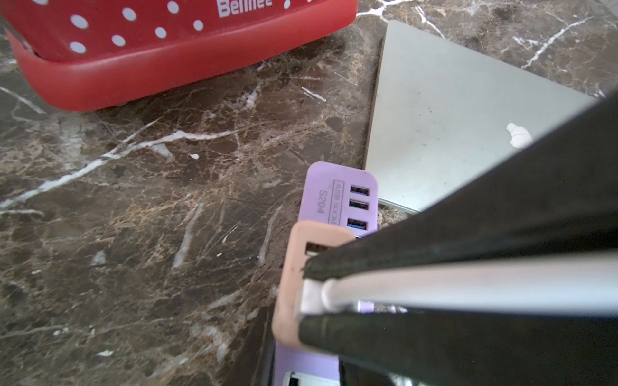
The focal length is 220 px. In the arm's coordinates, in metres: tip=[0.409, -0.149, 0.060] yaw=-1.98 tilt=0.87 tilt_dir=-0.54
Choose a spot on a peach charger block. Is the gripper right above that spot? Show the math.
Peach charger block: pixel (290, 267)
Going straight down, the gripper lands at: (306, 315)
Gap right in the image ≈ -0.010 m
Gap up in the image ≈ 0.016 m
Image right, in the arm's axes = (cos(yaw), sin(yaw)) = (cos(-1.98), sin(-1.98)) = (-0.398, -0.917)
Image up, in the arm's axes = (-sin(yaw), cos(yaw)) = (0.917, -0.398)
Move = gap right × image right + gap up × image up = -0.010 × (-0.398, -0.917) + 0.016 × (0.917, -0.398) = (0.019, 0.003) m
Goal = tip + move = (0.409, -0.149) + (0.019, 0.003) = (0.428, -0.146) m
Length of the move = √(0.019² + 0.003²) = 0.019 m
Lined up (within 0.02 m)? 0.019 < 0.02, so yes
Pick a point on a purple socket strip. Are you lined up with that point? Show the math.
Purple socket strip: pixel (337, 194)
Going straight down, the gripper lands at: (306, 315)
Gap right in the image ≈ 0.022 m
Gap up in the image ≈ 0.062 m
Image right, in the arm's axes = (cos(yaw), sin(yaw)) = (cos(-1.98), sin(-1.98)) = (-0.398, -0.917)
Image up, in the arm's axes = (-sin(yaw), cos(yaw)) = (0.917, -0.398)
Move = gap right × image right + gap up × image up = 0.022 × (-0.398, -0.917) + 0.062 × (0.917, -0.398) = (0.048, -0.045) m
Goal = tip + move = (0.409, -0.149) + (0.048, -0.045) = (0.457, -0.194) m
Length of the move = √(0.048² + (-0.045)²) = 0.066 m
Lined up (within 0.02 m)? 0.066 ≥ 0.02, so no
